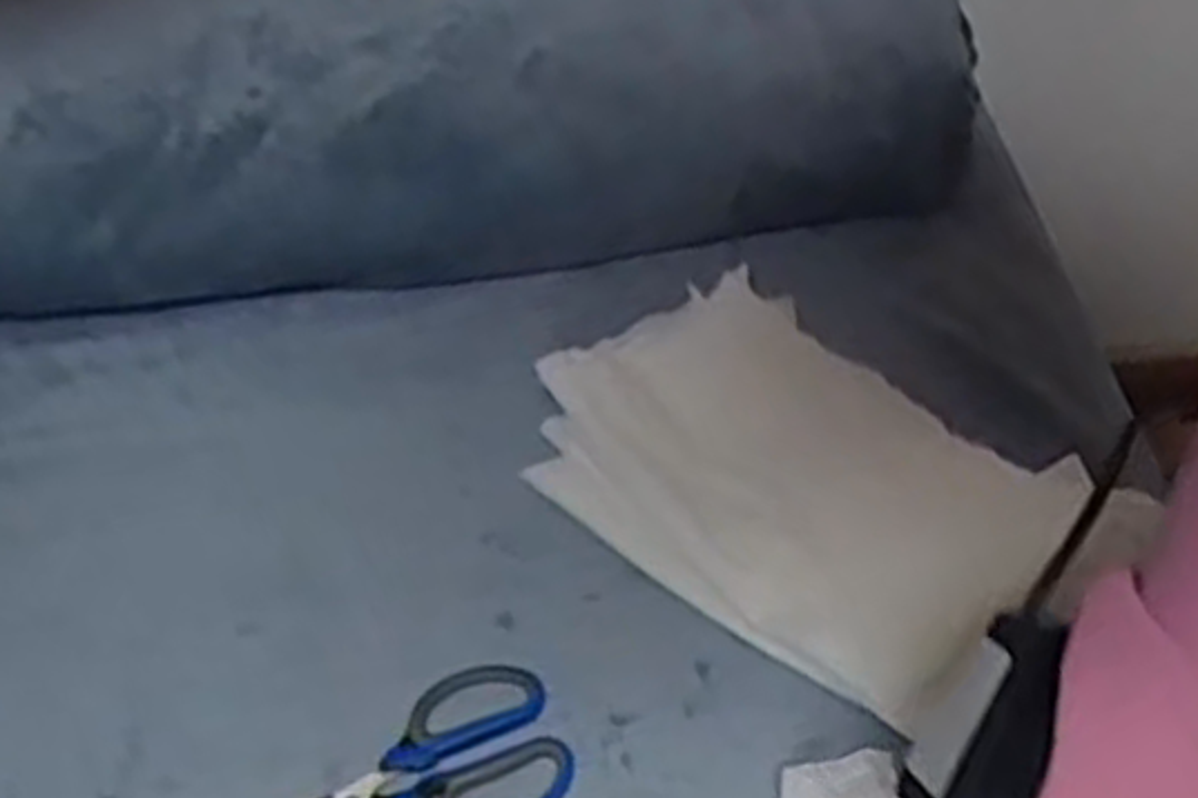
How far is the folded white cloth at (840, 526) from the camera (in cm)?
70.5
